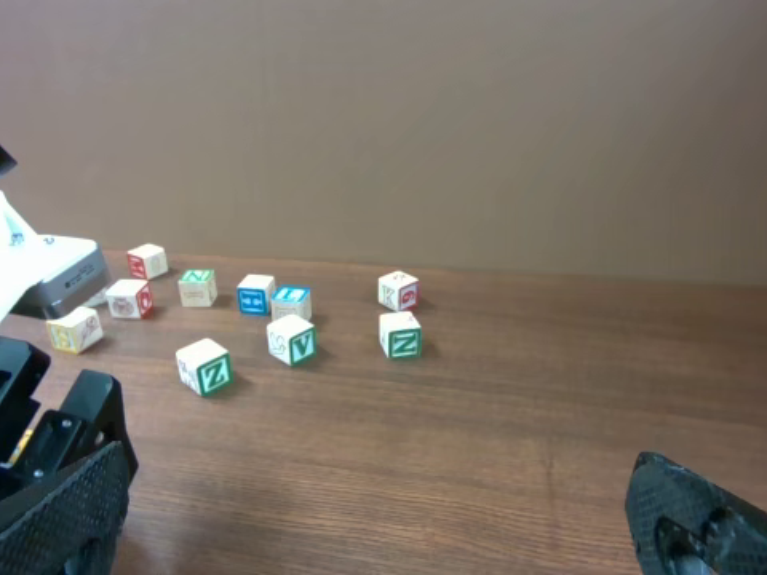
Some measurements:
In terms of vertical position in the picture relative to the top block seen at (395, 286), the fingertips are further down.
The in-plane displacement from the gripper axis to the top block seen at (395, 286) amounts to 1 centimeter right and 15 centimeters down.
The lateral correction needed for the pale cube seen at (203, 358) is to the left.
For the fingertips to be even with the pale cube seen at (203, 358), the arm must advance 27 centimeters.
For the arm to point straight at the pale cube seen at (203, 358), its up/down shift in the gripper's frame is 15 centimeters down.
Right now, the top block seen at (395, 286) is 43 centimeters from the gripper tips.
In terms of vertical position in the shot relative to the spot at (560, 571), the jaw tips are further up.
